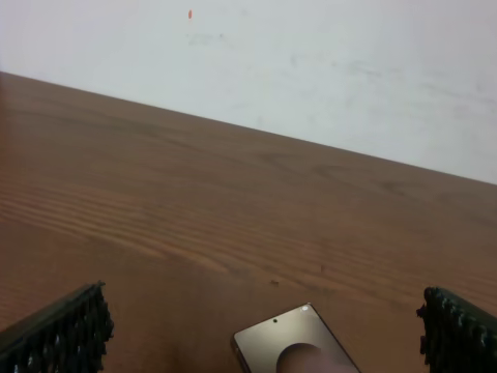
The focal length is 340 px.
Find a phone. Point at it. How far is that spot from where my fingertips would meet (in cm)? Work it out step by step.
Where the fingertips would meet: pixel (270, 306), depth ≈ 9.5 cm
Phone: pixel (288, 345), depth ≈ 25.7 cm
Forward = object depth − fingertip depth = 25.7 − 9.5 = 16.2 cm
Right of the fingertips ≈ 1.2 cm
Down from the fingertips ≈ 8.8 cm
Total distance = √(forward² + right² + down²) = √(16.2² + 1.2² + 8.8²) = 18.5 cm
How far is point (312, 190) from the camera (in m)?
0.477
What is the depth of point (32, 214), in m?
0.330
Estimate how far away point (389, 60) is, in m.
0.537
